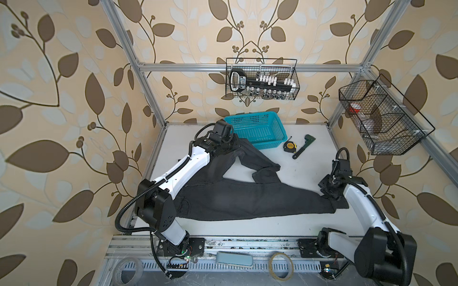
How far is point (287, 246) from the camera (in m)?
0.764
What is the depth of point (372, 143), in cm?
64.6
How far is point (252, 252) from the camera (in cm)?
74.6
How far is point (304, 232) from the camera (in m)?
0.787
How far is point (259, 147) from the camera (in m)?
1.050
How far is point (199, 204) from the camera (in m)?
0.872
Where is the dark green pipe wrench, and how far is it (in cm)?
(309, 138), 112.8 cm
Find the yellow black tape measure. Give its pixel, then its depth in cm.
(289, 146), 107.2 cm
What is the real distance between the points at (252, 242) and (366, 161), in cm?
73.3
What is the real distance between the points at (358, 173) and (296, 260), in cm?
60.7
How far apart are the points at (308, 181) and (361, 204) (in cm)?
46.0
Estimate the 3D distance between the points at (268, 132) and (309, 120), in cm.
32.3
